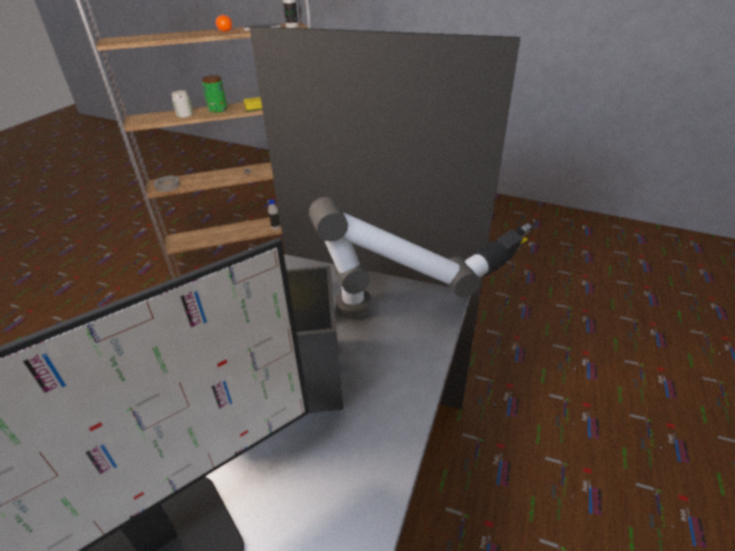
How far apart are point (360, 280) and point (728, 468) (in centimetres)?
153.7

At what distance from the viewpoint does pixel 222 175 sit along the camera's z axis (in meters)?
2.214

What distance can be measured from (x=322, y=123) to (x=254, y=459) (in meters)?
0.917

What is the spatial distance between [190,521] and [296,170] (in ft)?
3.335

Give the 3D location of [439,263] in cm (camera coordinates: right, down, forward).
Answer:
(16.9, -2.8, 109.7)

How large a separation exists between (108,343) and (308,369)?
0.412 meters

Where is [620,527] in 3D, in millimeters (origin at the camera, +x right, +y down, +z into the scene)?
(806, 802, 1485)

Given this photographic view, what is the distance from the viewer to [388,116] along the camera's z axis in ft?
4.139

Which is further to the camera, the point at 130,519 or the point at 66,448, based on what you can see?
the point at 130,519

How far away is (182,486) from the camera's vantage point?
687 millimetres

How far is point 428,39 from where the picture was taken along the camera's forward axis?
111.7 centimetres

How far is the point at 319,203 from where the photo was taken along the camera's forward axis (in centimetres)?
101.8

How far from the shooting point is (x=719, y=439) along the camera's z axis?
1.726 m

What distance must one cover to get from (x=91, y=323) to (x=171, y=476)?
298 mm

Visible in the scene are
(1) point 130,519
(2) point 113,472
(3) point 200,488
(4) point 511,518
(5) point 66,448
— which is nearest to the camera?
(5) point 66,448

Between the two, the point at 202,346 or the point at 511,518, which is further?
the point at 511,518

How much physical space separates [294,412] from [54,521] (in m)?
0.339

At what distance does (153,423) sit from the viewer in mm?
597

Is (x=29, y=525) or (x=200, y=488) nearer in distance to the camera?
(x=29, y=525)

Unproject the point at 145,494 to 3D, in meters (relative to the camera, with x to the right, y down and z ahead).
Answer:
(-0.309, 0.304, 0.648)

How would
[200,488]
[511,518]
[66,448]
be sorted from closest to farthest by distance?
1. [66,448]
2. [200,488]
3. [511,518]

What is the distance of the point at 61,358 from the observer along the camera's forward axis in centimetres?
48.3

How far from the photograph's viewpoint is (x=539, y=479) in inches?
63.77
